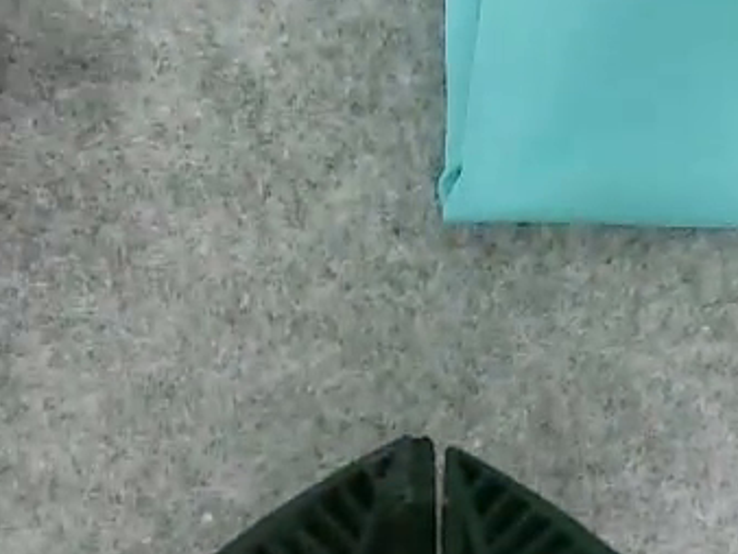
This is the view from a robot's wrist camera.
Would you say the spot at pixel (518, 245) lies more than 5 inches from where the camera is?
yes
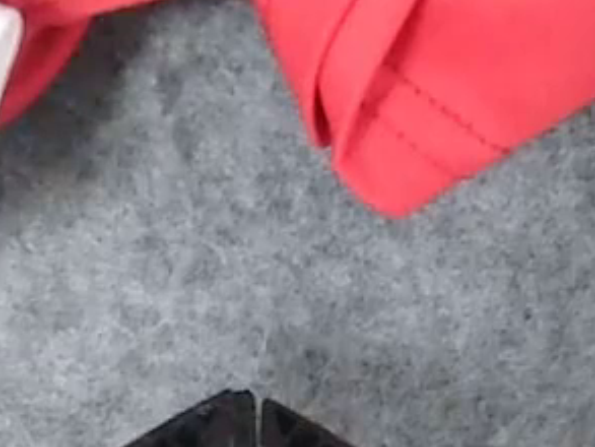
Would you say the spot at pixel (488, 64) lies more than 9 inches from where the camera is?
no
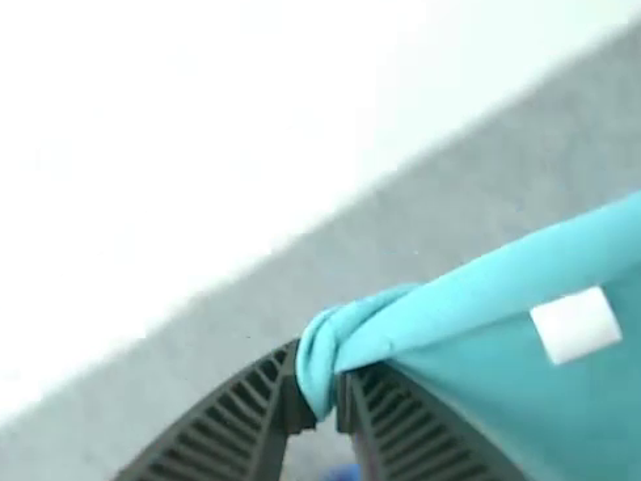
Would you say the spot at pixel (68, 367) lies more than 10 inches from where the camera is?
yes
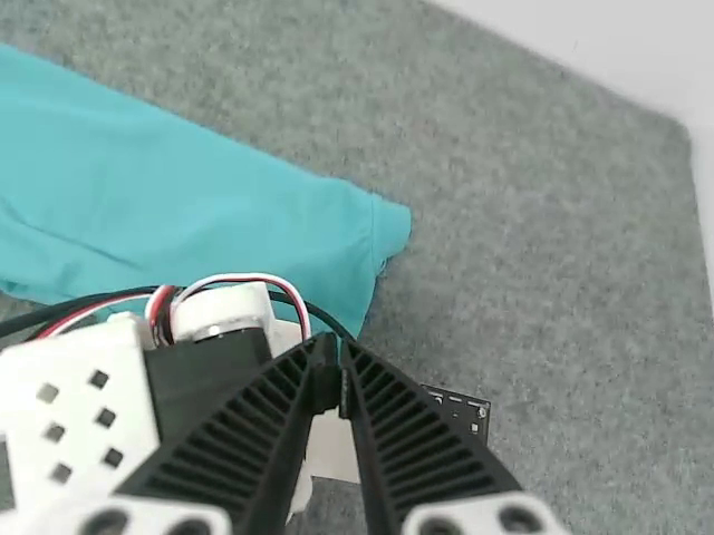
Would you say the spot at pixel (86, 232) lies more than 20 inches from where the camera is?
no
